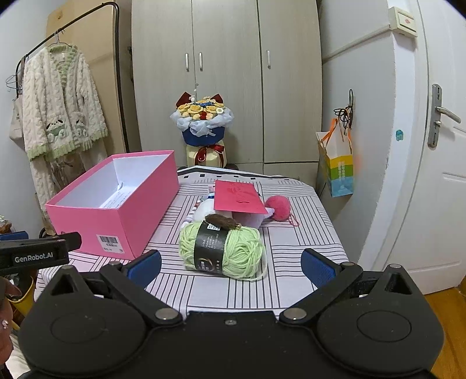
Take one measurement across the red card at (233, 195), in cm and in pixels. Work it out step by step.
True span ≈ 8.6 cm
Endpoints: (215, 194), (260, 198)
Apparent span = √((260 - 215)² + (198 - 194)²) = 45 px
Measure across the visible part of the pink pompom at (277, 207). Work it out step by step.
True span ≈ 5.5 cm
Endpoints: (277, 195), (277, 220)
Apparent span = 220 - 195 = 25 px
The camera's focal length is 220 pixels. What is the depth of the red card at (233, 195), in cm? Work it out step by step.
Distance from the camera = focal length × true span / apparent span = 220 × 8.6 / 45 = 42.0 cm
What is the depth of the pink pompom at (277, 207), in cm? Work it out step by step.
Distance from the camera = focal length × true span / apparent span = 220 × 5.5 / 25 = 48.4 cm
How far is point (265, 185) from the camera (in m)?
0.61
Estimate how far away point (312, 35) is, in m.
0.88
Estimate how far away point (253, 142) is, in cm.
118.5
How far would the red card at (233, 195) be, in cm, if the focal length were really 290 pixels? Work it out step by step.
Distance from the camera = focal length × true span / apparent span = 290 × 8.6 / 45 = 55.4 cm
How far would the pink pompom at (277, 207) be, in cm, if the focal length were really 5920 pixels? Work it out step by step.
Distance from the camera = focal length × true span / apparent span = 5920 × 5.5 / 25 = 1302.4 cm
